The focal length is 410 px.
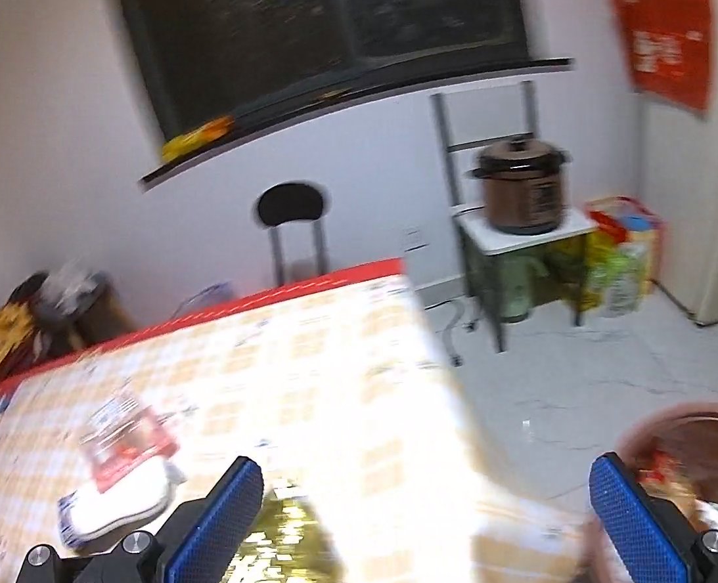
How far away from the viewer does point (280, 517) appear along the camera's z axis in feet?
0.986

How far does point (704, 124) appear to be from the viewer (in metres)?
0.837

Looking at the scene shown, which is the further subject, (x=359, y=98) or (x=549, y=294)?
(x=549, y=294)

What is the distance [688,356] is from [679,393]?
0.630 feet

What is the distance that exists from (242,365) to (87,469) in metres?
0.261

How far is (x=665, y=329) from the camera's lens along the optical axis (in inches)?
46.53

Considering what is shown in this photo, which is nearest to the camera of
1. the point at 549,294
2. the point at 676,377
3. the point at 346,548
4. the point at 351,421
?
the point at 346,548

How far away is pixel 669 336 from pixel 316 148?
4.702ft

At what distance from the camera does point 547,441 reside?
40.37 inches

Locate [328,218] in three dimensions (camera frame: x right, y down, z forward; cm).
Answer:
(-11.6, -26.5, 146.2)

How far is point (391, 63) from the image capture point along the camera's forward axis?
4.292 ft

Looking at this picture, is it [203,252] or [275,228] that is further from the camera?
[203,252]

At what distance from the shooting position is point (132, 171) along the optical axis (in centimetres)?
125.6

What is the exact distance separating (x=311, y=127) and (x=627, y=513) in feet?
4.510

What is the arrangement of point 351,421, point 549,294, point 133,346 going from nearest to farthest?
point 351,421 → point 133,346 → point 549,294

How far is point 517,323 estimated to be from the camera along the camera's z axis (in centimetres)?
145.5

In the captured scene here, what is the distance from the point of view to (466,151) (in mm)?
1368

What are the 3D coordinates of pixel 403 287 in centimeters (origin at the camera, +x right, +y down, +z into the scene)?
(6.0, -0.6, 55.0)

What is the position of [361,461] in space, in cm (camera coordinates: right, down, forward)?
(-0.1, 15.1, 33.9)

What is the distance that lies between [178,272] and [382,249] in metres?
0.808

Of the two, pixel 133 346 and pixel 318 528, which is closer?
pixel 318 528

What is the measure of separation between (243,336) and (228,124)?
3.218 ft

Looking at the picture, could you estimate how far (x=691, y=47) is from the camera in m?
0.749
